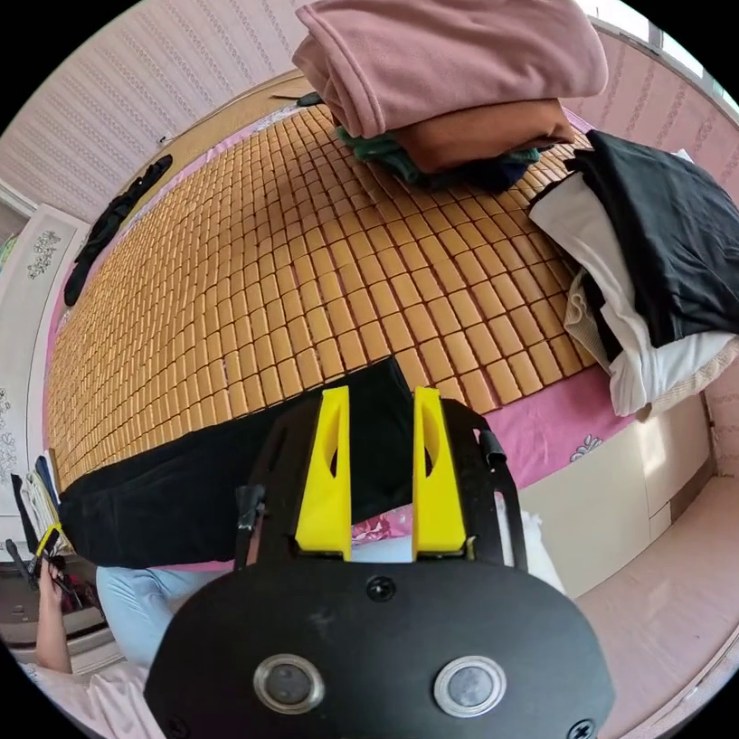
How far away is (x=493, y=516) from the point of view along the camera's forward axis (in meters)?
0.058

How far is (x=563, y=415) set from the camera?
174mm

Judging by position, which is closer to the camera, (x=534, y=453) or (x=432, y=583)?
(x=432, y=583)

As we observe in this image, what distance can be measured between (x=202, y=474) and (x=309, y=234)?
0.299 m

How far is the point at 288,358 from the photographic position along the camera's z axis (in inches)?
9.48

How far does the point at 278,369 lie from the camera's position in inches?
9.41

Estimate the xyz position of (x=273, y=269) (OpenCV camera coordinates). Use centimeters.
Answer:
(-11.2, -11.8, 27.5)

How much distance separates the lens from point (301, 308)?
251 millimetres

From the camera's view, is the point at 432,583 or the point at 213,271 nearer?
the point at 432,583

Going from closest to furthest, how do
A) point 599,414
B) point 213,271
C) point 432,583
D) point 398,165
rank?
point 432,583
point 599,414
point 398,165
point 213,271

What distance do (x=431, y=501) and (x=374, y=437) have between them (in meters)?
0.144

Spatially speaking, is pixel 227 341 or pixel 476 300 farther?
pixel 227 341

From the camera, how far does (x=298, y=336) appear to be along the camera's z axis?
243mm

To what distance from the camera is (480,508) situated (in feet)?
0.197

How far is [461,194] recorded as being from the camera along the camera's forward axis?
0.798 ft

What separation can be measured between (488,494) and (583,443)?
0.204 metres

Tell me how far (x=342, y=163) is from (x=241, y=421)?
37.1cm

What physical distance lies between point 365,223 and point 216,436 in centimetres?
28.2

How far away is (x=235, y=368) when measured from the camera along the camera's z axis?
0.254 meters

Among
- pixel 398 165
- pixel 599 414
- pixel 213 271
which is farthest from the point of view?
pixel 213 271

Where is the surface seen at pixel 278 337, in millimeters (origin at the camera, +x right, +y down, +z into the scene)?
(-93, -33, 249)

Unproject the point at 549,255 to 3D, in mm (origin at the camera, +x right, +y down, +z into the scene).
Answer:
(178, -118, 202)

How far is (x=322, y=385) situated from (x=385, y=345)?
6.8 cm
